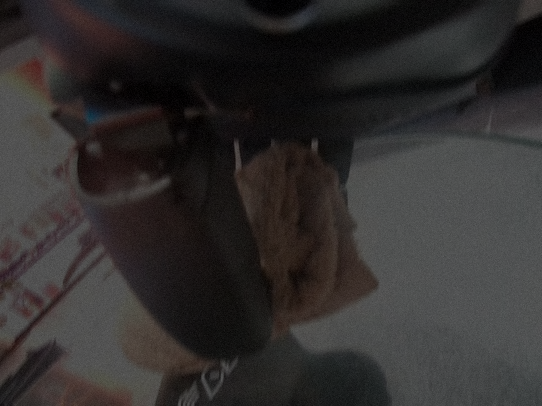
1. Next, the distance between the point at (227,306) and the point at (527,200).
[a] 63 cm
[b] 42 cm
a
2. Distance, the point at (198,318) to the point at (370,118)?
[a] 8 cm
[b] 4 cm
a
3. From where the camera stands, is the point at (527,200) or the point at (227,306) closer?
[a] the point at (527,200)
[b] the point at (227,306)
b
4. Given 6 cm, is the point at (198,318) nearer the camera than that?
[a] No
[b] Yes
a
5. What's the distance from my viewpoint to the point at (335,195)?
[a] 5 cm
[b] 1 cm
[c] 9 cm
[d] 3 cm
c
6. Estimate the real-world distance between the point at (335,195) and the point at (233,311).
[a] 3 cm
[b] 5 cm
b
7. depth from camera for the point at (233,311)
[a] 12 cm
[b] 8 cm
b
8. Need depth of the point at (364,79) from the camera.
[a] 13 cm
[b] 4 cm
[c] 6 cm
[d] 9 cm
c
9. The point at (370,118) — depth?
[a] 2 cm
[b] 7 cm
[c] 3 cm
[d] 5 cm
b
